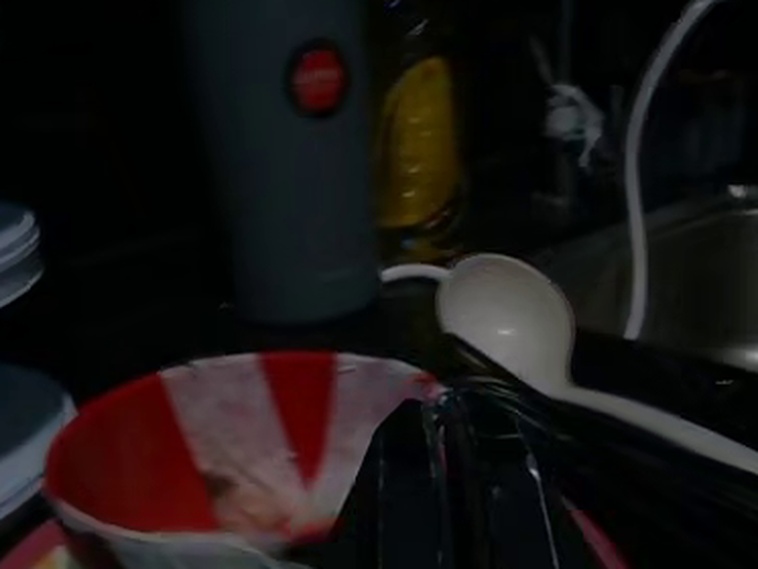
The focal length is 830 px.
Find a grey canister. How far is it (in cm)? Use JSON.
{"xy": [271, 21], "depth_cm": 47.7}
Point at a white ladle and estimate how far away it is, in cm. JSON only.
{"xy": [498, 303], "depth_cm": 44.5}
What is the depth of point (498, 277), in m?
0.453
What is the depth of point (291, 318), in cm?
54.9
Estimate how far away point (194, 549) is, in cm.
19.5
